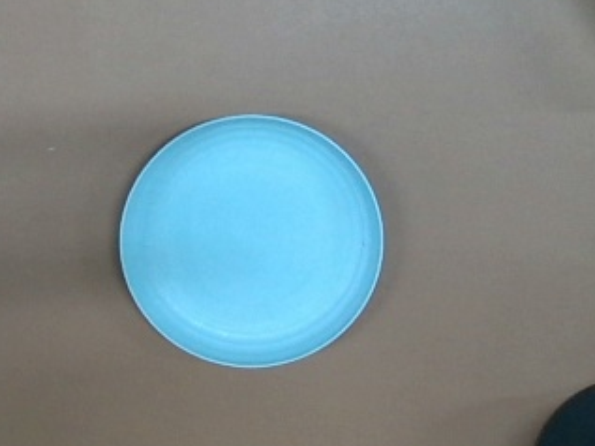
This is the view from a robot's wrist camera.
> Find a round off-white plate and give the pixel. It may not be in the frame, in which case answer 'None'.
None
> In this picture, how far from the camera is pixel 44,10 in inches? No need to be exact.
21 inches
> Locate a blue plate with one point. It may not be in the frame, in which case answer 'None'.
254,238
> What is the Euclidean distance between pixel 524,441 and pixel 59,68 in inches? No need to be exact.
19 inches
